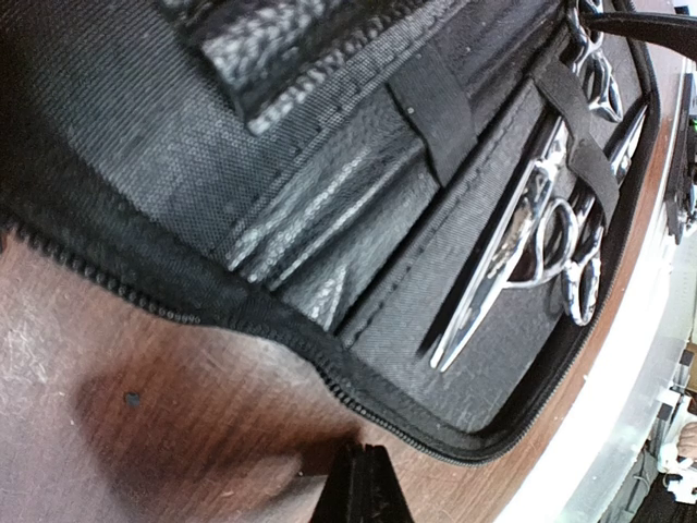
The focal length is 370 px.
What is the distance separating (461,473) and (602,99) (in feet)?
0.52

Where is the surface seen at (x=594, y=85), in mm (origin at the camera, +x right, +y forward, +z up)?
(91, 109, 72)

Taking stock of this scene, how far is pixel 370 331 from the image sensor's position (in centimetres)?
8.0

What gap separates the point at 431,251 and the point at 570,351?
0.269ft

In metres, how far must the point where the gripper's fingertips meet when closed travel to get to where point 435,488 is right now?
0.05

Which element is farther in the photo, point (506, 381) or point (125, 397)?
point (506, 381)

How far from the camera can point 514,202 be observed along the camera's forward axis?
0.312ft

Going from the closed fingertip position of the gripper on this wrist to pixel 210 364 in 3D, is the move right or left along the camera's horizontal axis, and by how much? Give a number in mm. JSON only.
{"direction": "left", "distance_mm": 31}

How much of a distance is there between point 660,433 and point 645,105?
70.0 centimetres

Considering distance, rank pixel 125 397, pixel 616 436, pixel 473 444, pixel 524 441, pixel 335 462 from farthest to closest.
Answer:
pixel 616 436
pixel 524 441
pixel 473 444
pixel 335 462
pixel 125 397

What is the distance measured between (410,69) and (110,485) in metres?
0.11

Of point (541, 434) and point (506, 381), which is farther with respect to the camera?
point (541, 434)

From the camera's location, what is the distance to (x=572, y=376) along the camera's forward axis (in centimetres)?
16.9

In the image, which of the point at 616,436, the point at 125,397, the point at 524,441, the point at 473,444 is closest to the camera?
the point at 125,397

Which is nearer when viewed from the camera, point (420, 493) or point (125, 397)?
point (125, 397)

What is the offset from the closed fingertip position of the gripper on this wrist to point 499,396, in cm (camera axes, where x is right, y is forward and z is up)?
(4.8, 2.3, 1.0)

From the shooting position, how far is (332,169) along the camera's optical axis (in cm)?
6.4

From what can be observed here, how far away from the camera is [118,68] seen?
0.03 m

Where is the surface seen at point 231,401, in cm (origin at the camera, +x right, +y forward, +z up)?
(-2.8, 7.3, -2.8)

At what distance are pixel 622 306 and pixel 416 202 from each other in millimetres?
199

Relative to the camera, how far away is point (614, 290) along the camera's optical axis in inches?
7.08

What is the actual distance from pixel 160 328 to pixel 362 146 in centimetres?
5.2

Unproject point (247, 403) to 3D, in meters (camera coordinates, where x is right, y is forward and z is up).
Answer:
(-0.025, 0.076, -0.029)

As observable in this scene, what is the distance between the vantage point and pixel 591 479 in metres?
0.28

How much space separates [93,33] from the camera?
2.6 cm

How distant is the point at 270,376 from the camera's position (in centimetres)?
7.7

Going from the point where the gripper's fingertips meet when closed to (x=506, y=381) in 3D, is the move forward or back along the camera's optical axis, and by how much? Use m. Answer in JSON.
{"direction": "forward", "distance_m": 0.023}
